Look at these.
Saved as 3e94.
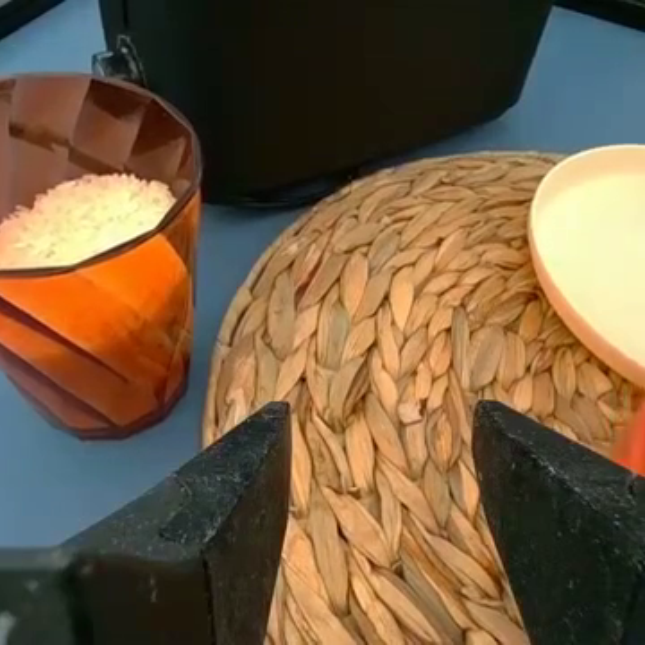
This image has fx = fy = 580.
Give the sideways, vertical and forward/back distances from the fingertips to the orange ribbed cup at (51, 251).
left by 4.2in; up by 0.5in; forward by 3.6in
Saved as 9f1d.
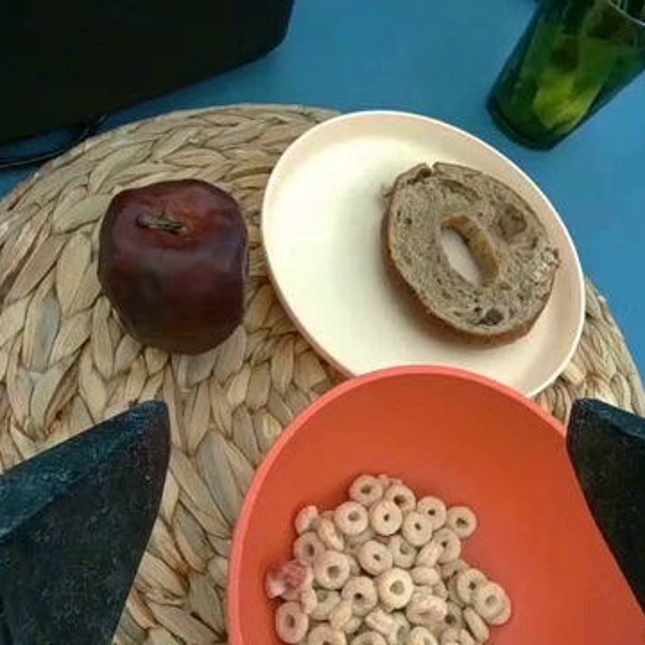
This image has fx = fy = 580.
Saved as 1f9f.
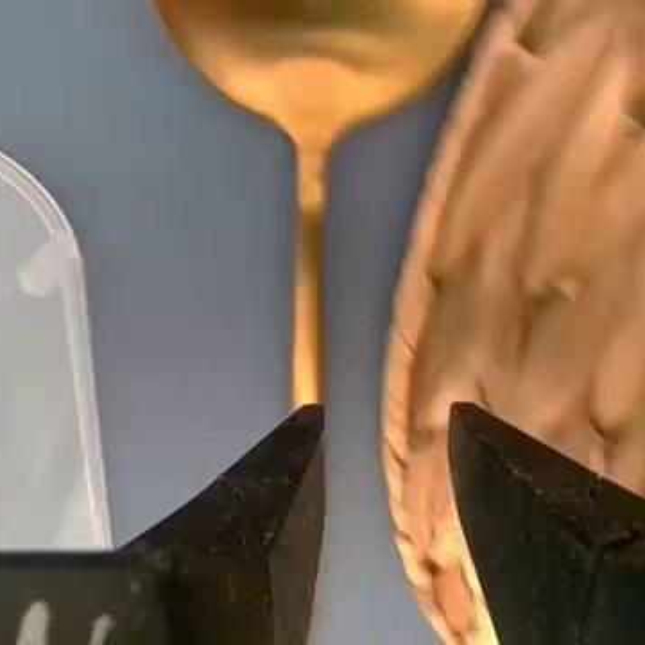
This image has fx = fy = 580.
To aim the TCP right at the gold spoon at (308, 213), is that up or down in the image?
up
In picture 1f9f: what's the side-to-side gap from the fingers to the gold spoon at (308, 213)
left by 0.6in
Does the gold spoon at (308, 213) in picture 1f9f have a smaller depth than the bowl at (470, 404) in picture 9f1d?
yes
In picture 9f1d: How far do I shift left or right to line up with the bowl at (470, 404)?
right by 1.7in
